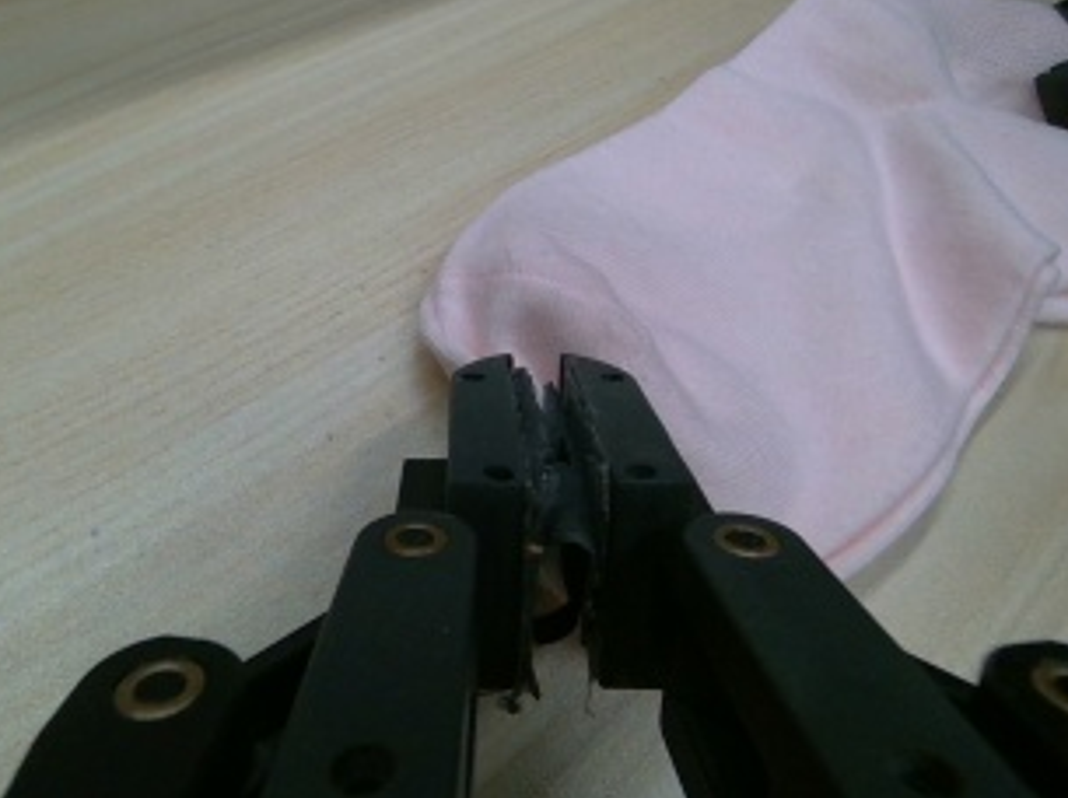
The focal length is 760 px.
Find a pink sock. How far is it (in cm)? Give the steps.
Pixel: (807, 250)
Endpoints: (679, 96), (963, 439)
Apparent size = sqrt((963 - 679)^2 + (439 - 96)^2) = 445 px
Real size: about 8.5 cm
Depth = focal length * real size / apparent size = 760 * 8.5 / 445 = 14.5 cm
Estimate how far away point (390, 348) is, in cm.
12.5
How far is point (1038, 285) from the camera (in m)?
0.142
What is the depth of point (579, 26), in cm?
17.9
